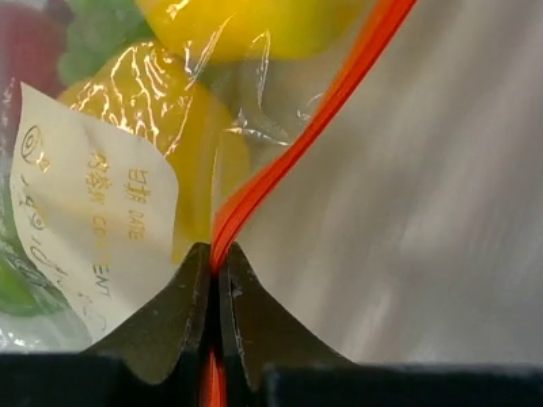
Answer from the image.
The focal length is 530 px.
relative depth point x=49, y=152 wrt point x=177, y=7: 30 mm
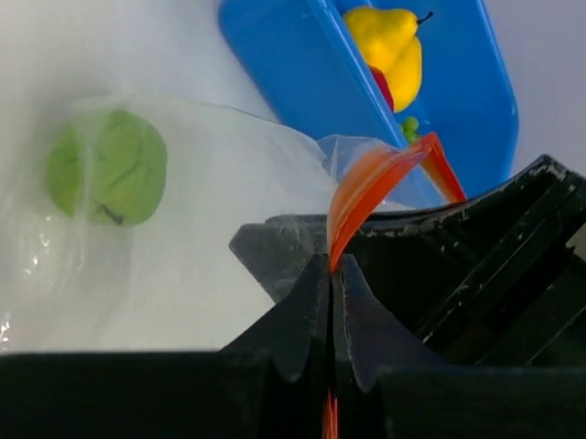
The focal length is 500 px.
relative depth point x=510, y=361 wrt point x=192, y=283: -246 mm
